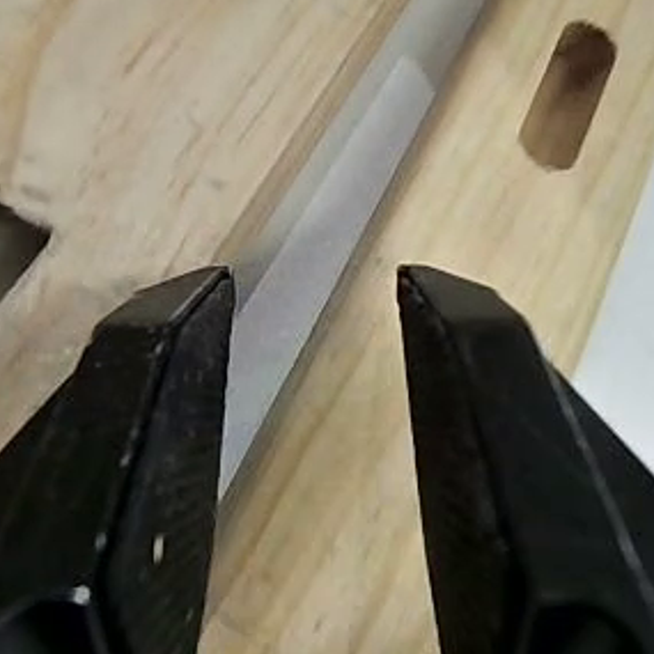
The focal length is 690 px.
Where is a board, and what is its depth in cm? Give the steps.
Location: (517, 191)
Opposite edges: (394, 190), (609, 268)
Span in pixels = √((609 − 394)² + (268 − 190)²) = 229 px
Physical span ≈ 3.9 cm
Distance from the camera = focal length × physical span ÷ span in pixels = 690 × 3.9 ÷ 229 = 11.8 cm
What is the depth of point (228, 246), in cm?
11.3
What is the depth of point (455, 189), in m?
0.115
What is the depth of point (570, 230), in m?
0.118
